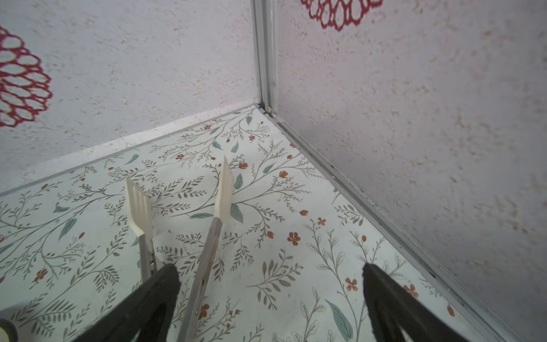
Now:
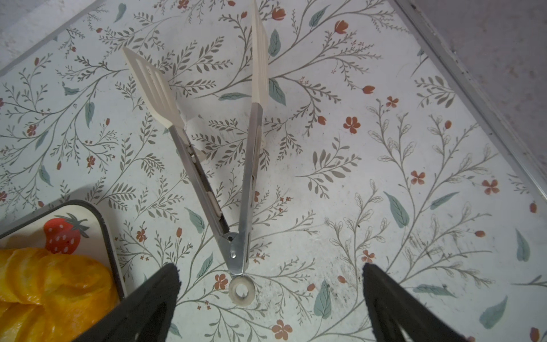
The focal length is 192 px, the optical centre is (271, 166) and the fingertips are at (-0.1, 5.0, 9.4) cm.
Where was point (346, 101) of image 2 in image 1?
[289, 221]
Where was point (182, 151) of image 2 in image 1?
[144, 258]
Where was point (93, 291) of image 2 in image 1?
out of view
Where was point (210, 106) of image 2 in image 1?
[181, 223]
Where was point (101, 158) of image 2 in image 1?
[55, 271]
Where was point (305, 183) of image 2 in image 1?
[255, 293]
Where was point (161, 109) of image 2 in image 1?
[139, 221]
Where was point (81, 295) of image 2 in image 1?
out of view
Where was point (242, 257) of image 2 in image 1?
out of view
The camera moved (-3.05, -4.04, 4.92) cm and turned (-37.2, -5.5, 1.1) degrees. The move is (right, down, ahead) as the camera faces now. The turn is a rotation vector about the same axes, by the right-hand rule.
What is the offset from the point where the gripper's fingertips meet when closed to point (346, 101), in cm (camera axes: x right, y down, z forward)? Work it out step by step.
Same point in image 1: (289, 221)
Lens distortion: small
With the camera's turn undone = (289, 221) rotated by (37.2, 5.5, -1.1) degrees = (309, 91)
Shift in x = 309 − 346 = -37 px
Pixels from centre = 309 − 271 = 38 px
Depth = (focal length × move right − pixels from centre × move ahead) / shift = (192 × (-3.05) − 38 × 4.92) / (-37) = (-585.6 − 186.96) / (-37) = -772.56 / (-37) = 20.9 cm
Right of the camera ≈ 8.2 cm
Down from the camera ≈ -6.6 cm
From the fingertips = (right, down, depth) − fingertips = (8.2, -6.6, 20.9) − (-0.1, 5.0, 9.4) = (8.3, -11.6, 11.5) cm
Would closing now pinch that exact spot? no
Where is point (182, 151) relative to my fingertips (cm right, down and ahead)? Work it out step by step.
Same point in image 1: (144, 258)
Lens distortion: small, but non-square pixels can throw off triangulation
Depth ≈ 18.4 cm
Right of the camera ≈ -8.6 cm
Down from the camera ≈ -1.3 cm
From the fingertips = (right, down, depth) − fingertips = (-8.6, -1.3, 18.4) − (-0.1, 5.0, 9.4) = (-8.5, -6.3, 9.0) cm
Would closing now pinch that exact spot? no
